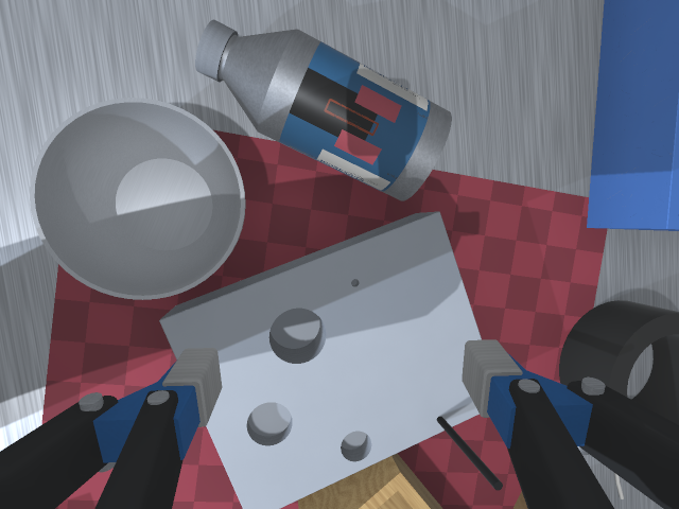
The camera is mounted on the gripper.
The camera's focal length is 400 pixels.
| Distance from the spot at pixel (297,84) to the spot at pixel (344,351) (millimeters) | 158 mm |
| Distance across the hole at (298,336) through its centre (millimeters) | 35 mm |
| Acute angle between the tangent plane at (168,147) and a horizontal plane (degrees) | 44° |
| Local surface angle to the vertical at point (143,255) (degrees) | 48° |
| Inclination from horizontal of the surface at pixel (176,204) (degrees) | 0° |
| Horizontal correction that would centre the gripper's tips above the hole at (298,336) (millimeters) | 28 mm |
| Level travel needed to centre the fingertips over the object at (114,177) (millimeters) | 102 mm |
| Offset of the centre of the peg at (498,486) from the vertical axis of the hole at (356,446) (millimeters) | 58 mm |
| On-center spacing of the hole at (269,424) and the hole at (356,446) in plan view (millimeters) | 58 mm |
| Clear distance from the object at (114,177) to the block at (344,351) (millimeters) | 12 mm |
